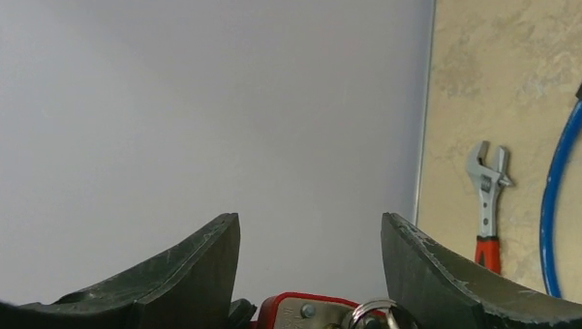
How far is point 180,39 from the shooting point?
65.3 centimetres

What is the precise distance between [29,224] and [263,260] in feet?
1.08

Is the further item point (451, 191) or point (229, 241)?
point (451, 191)

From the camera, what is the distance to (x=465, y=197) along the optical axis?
0.57 metres

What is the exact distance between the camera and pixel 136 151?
627mm

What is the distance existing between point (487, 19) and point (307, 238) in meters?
0.43

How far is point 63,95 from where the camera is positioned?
606 millimetres

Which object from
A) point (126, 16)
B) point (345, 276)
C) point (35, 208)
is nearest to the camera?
point (35, 208)

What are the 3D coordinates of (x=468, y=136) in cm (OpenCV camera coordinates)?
(25.2, -3.9, 58.4)

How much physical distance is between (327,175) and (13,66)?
0.48 metres

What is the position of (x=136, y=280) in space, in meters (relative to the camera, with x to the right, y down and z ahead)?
(-0.031, 0.023, 0.085)

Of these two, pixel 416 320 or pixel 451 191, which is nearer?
pixel 416 320

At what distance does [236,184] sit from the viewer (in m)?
0.66

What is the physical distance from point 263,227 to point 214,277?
56.9cm

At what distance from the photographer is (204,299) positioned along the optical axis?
100 millimetres

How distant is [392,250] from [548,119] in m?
0.43

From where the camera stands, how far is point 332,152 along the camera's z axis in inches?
28.03

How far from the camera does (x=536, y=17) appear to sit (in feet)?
1.62

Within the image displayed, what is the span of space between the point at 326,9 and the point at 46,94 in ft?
1.50

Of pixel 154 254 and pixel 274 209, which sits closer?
pixel 154 254

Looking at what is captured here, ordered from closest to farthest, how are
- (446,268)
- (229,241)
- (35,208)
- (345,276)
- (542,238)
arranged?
(446,268) → (229,241) → (542,238) → (35,208) → (345,276)

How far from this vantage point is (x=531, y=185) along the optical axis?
470mm

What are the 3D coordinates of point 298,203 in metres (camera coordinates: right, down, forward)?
(0.013, 0.064, 0.690)
